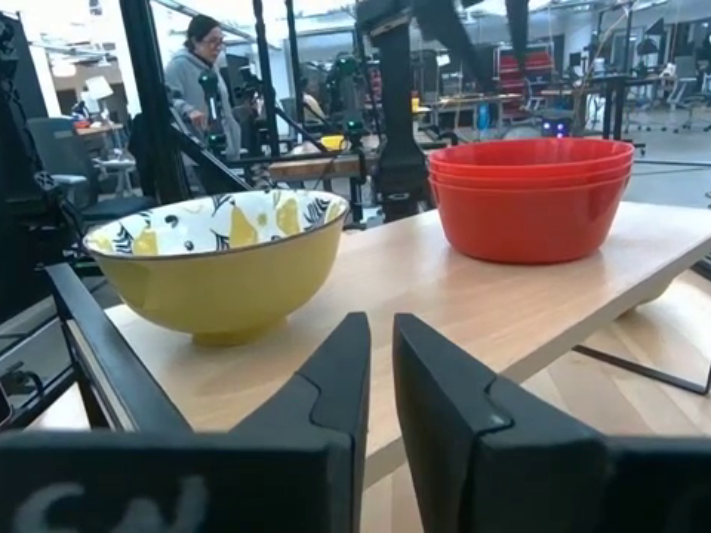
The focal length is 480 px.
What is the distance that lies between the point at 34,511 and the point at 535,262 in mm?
279

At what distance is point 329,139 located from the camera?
213.6 cm

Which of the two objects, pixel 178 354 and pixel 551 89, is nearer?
pixel 178 354

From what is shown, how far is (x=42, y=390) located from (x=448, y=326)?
445mm

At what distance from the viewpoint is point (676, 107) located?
151.26 inches

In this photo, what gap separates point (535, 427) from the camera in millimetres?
62

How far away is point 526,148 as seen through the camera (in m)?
0.36

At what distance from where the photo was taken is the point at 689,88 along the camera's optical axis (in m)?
3.79

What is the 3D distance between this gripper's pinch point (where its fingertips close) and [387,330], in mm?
112

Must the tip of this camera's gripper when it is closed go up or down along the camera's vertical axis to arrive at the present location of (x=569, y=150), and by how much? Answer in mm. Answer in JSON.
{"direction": "up", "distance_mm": 99}

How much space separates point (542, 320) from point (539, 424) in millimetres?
166

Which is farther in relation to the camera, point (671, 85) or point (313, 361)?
point (671, 85)

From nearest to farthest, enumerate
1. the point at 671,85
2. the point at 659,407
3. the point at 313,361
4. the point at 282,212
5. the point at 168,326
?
1. the point at 313,361
2. the point at 168,326
3. the point at 282,212
4. the point at 659,407
5. the point at 671,85

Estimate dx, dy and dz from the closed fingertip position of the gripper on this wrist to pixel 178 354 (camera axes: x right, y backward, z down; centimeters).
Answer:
(-8.7, -10.7, 2.2)

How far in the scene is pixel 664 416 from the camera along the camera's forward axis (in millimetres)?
370

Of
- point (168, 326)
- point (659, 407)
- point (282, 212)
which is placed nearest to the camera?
point (168, 326)

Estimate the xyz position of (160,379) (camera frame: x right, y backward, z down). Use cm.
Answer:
(-8.1, -19.7, 4.7)

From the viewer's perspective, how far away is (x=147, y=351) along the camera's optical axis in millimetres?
221

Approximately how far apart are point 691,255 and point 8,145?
82.0cm

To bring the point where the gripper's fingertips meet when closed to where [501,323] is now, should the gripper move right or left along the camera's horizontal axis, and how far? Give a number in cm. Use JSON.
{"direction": "right", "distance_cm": 5.9}

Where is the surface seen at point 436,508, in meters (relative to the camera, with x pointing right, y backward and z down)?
(0.013, -0.078, 0.039)

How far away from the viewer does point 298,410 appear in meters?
0.06

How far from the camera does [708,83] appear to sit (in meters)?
3.75

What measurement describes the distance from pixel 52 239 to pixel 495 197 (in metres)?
0.79

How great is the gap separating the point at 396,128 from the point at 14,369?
0.55m

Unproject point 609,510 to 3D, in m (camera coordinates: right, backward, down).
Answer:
(0.019, -0.038, 0.019)

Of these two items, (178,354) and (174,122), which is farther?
(174,122)
